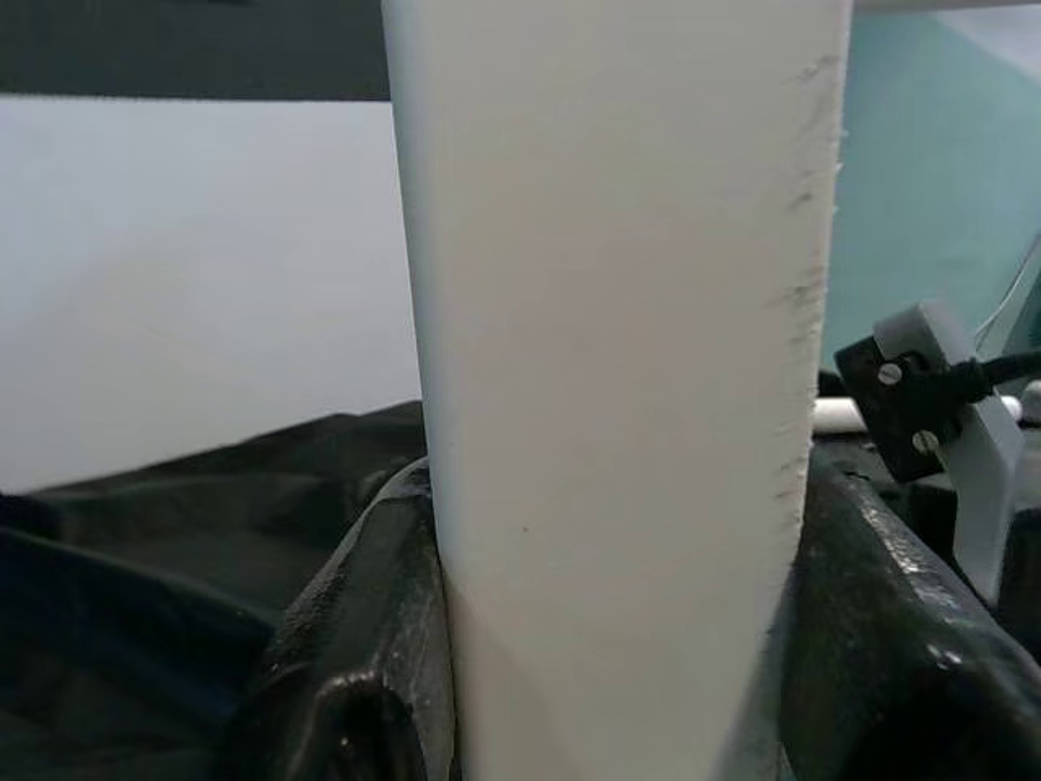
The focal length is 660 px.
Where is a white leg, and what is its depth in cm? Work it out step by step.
Pixel: (620, 161)
Edges: (425, 390), (812, 390)
Size in pixels = 812 − 425 = 387 px
Real size ≈ 3.8 cm
Depth = focal length × real size / size in pixels = 660 × 3.8 / 387 = 6.5 cm
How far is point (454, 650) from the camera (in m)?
0.07
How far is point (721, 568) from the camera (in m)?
0.07
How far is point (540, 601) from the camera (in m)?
0.07
